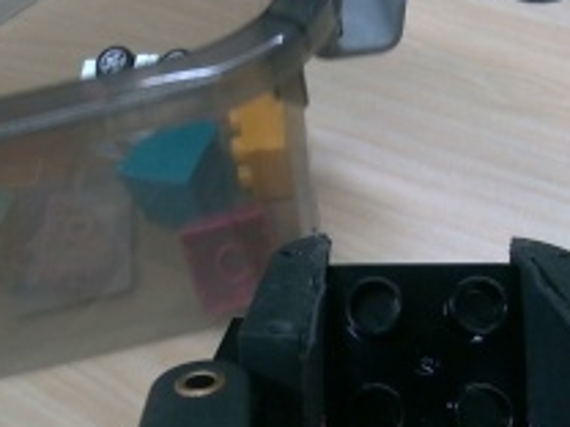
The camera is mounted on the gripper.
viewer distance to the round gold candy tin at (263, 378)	no round gold candy tin in view
